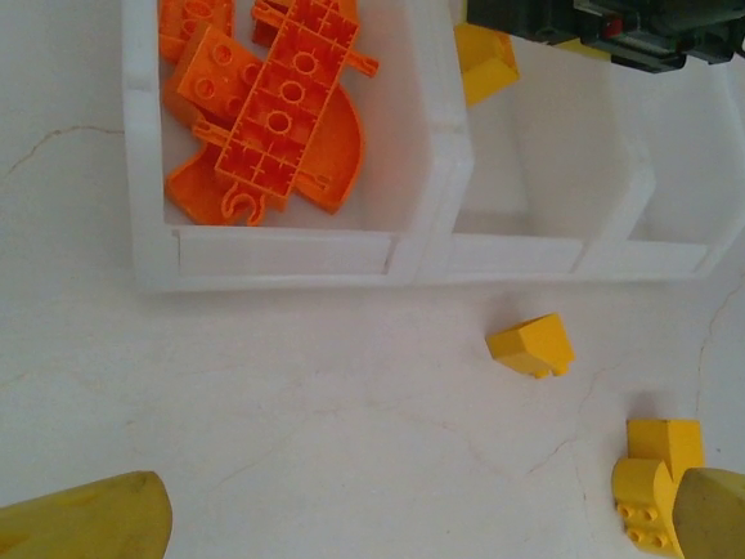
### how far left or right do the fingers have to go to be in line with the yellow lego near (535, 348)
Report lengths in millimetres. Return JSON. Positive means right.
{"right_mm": 63}

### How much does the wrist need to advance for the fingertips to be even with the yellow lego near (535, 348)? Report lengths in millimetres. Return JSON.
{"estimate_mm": 165}

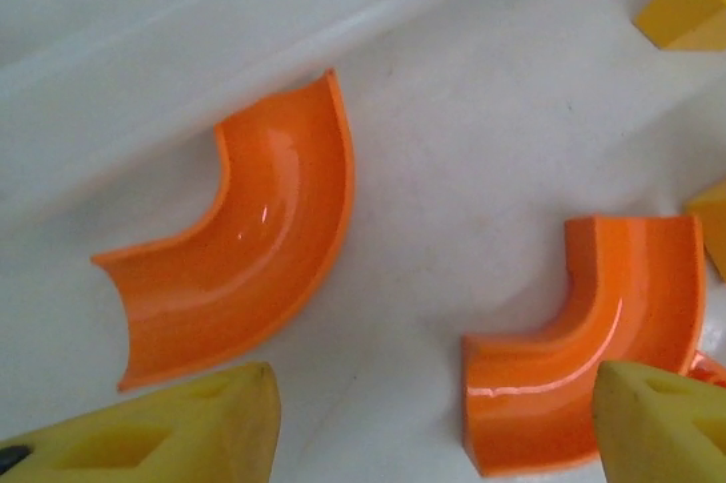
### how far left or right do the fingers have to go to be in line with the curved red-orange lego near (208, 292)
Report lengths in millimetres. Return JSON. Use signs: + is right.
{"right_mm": -56}

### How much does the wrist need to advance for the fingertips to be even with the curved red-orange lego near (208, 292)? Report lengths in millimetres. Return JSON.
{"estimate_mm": 37}

